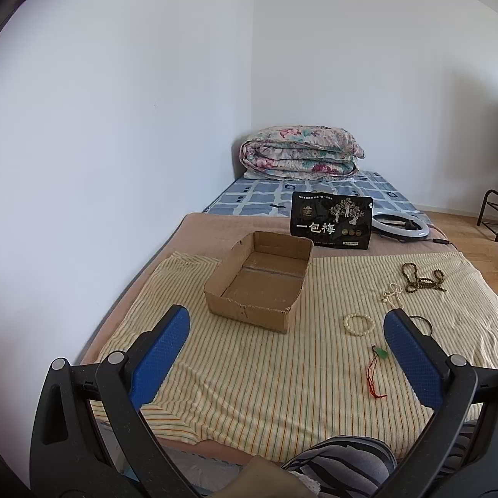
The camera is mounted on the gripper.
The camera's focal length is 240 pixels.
Panning which way, right or left, would carry the black printed package out of view before it ever reaches the centre?
Options: left | right
left
From the camera's own point of view, is the black printed package toward its right or left?
Options: right | left
right
